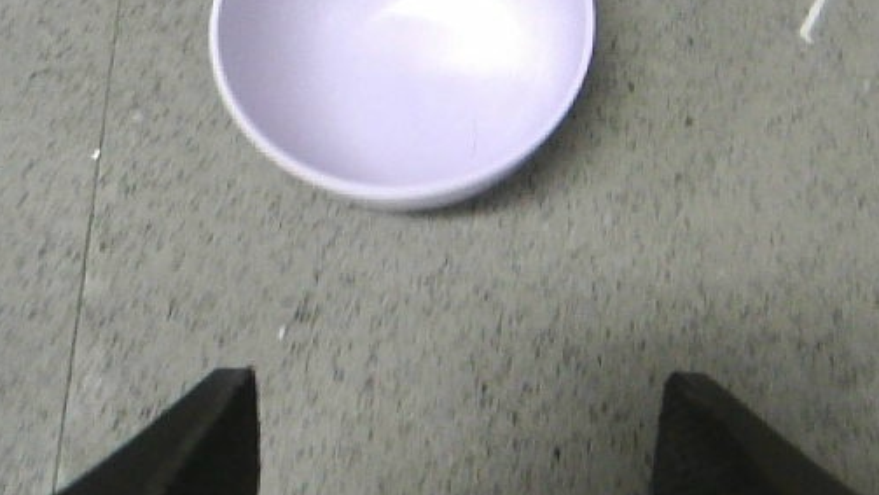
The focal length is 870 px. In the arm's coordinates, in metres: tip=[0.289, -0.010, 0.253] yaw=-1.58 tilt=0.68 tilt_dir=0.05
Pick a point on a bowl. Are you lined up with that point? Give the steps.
Bowl: at (401, 27)
Going straight down, the gripper lands at: (476, 470)
Error right in the image ≈ -0.033 m
Error up in the image ≈ 0.172 m
Image right, in the arm's axes = (cos(yaw), sin(yaw)) = (cos(-1.58), sin(-1.58)) = (-0.009, -1.000)
Image up, in the arm's axes = (-sin(yaw), cos(yaw)) = (1.000, -0.009)
Move = error right × image right + error up × image up = -0.033 × (-0.009, -1.000) + 0.172 × (1.000, -0.009) = (0.172, 0.031) m
Goal = tip + move = (0.289, -0.010) + (0.172, 0.031) = (0.461, 0.021) m
Length of the move = √(0.172² + 0.031²) = 0.175 m
Lined up (within 0.02 m)? 0.175 ≥ 0.02, so no
